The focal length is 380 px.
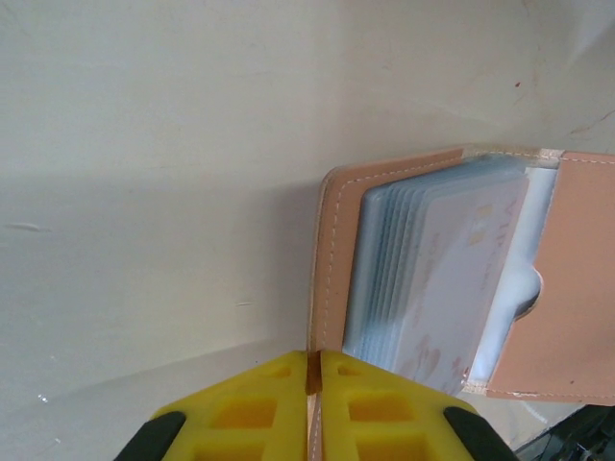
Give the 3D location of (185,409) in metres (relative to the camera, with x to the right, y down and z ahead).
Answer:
(-0.021, 0.031, 0.064)

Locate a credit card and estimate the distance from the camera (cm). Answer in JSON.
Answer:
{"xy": [452, 279], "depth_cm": 10.6}

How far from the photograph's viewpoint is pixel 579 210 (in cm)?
12.6

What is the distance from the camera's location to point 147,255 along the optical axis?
0.267 ft

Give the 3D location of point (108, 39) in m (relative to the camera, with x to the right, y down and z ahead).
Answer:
(-0.034, -0.032, 0.064)

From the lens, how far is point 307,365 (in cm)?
8.2

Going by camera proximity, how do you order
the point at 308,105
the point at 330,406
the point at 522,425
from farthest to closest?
the point at 522,425 → the point at 308,105 → the point at 330,406

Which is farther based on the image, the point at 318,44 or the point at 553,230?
the point at 553,230

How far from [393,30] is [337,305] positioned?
6.9cm

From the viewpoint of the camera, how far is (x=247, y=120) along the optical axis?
0.081 meters

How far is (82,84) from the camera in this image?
6.4 centimetres

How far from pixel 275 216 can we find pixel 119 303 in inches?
1.58

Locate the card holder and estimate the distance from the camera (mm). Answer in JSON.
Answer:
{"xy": [567, 289], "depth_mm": 138}

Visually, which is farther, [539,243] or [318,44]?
[539,243]

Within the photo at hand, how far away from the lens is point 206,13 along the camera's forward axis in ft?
0.228

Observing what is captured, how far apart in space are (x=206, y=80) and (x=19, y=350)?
6.6 centimetres

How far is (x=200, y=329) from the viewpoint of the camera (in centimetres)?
9.5

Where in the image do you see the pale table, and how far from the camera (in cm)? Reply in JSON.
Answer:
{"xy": [155, 144], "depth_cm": 7.4}

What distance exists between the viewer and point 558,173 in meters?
0.120
